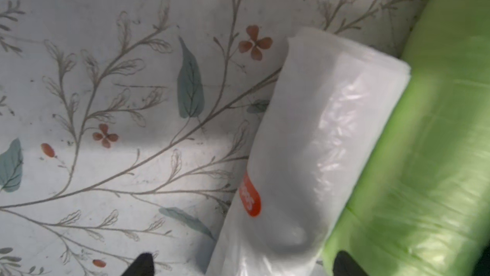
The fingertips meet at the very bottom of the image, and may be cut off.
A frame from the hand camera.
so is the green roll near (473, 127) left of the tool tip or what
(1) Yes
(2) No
(2)

